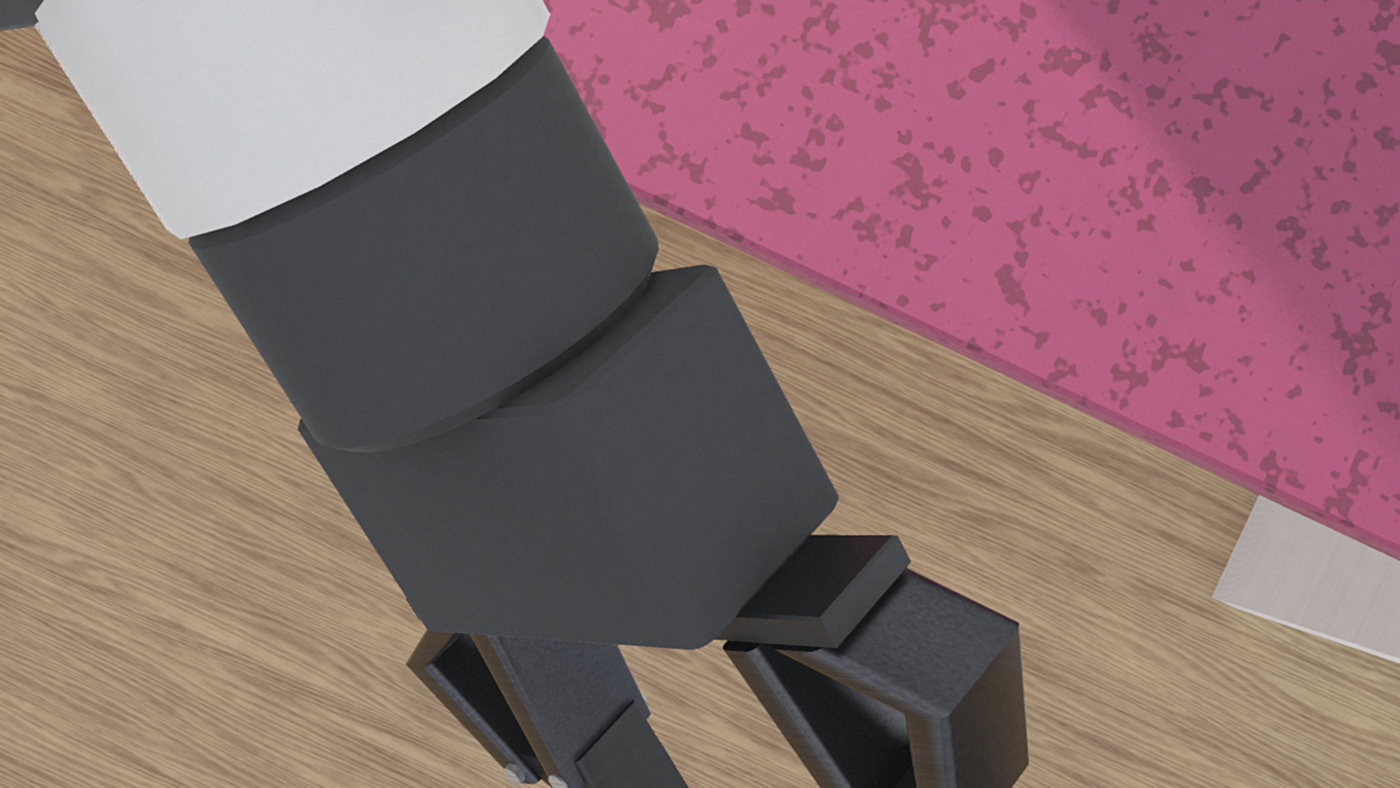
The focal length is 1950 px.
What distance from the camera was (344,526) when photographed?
147.4 cm

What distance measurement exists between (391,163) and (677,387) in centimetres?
5.5

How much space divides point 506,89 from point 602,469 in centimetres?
5.8

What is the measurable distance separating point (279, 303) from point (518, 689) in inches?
4.14

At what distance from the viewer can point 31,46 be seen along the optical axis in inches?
58.30

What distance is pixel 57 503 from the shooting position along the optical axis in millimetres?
1475

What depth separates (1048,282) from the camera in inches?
24.75

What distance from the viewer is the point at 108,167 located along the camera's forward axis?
147.9 centimetres

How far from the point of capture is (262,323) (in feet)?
0.972

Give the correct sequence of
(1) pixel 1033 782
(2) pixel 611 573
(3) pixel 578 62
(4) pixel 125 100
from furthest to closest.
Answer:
1. (1) pixel 1033 782
2. (3) pixel 578 62
3. (2) pixel 611 573
4. (4) pixel 125 100

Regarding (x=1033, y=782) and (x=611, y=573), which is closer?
(x=611, y=573)

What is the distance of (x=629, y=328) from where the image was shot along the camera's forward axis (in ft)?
0.977

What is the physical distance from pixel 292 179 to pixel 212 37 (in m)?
0.022

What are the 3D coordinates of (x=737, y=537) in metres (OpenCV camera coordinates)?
(0.006, 0.022, 0.304)

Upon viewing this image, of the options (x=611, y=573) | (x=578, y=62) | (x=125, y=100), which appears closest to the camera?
(x=125, y=100)

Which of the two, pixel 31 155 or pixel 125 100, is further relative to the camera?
pixel 31 155

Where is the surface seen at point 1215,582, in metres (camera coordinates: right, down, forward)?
(0.389, 0.142, 1.474)

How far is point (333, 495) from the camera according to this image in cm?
147.5

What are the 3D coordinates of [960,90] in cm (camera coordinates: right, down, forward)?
(8.4, -9.8, 63.0)

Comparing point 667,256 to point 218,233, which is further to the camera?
point 667,256

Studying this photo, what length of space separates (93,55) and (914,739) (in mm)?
156

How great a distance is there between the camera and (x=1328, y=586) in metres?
1.239

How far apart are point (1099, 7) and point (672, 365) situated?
379mm
